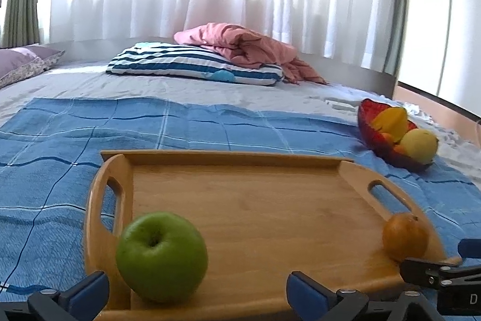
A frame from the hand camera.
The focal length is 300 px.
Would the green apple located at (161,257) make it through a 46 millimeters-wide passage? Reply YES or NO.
NO

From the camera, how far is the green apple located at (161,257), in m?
0.176 meters

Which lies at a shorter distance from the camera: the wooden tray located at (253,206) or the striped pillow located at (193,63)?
the wooden tray

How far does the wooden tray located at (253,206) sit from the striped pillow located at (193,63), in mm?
906 millimeters

